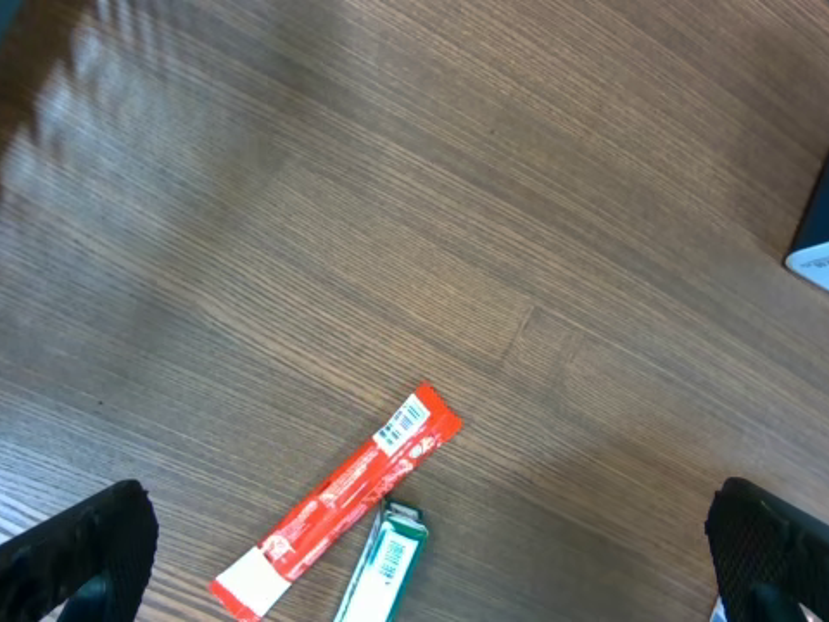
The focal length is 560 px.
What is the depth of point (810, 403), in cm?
37.9
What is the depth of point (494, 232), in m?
0.33
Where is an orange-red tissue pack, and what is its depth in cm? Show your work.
Location: (251, 584)
Opposite edges: (318, 486), (353, 523)
Size in pixels = sqrt((353 - 318)^2 + (523 - 486)^2) = 51 px
Physical size ≈ 2.7 cm
Depth = focal length * physical size / size in pixels = 560 * 2.7 / 51 = 29.6 cm
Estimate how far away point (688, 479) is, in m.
0.36
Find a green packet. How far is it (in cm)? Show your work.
Location: (396, 538)
Opposite edges: (360, 558), (410, 578)
Size in pixels = sqrt((410 - 360)^2 + (578 - 558)^2) = 54 px
Physical size ≈ 2.7 cm
Depth = focal length * physical size / size in pixels = 560 * 2.7 / 54 = 28.0 cm
